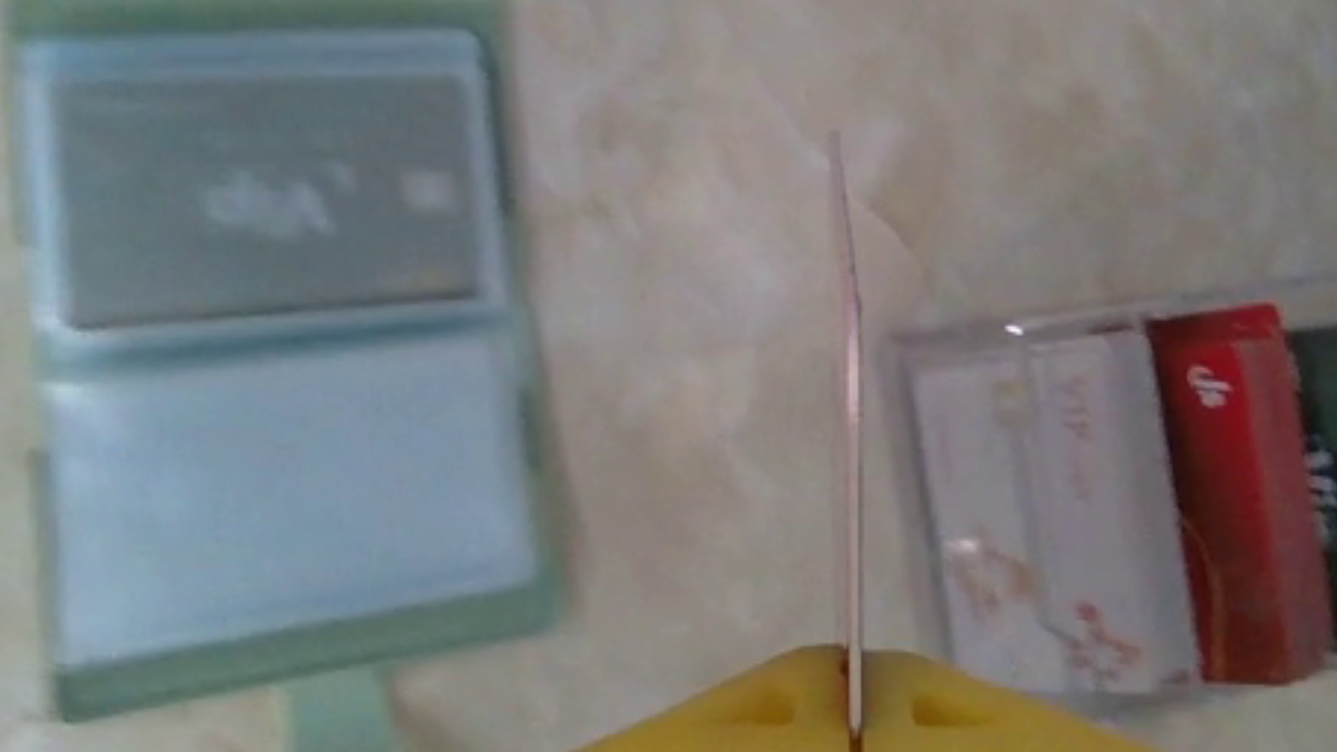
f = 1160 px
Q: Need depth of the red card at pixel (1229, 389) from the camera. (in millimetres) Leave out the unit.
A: 289
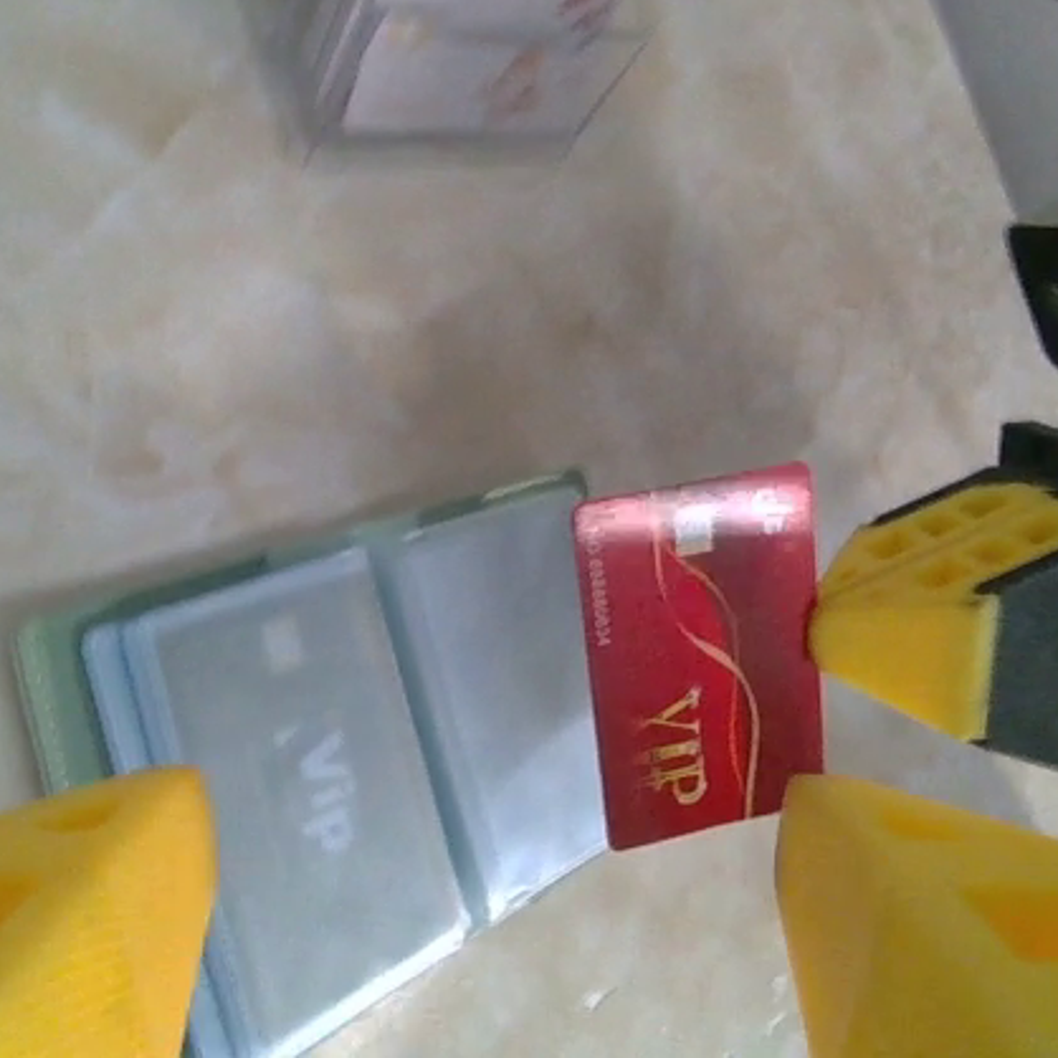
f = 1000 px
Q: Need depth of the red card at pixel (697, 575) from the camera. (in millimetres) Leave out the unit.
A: 212
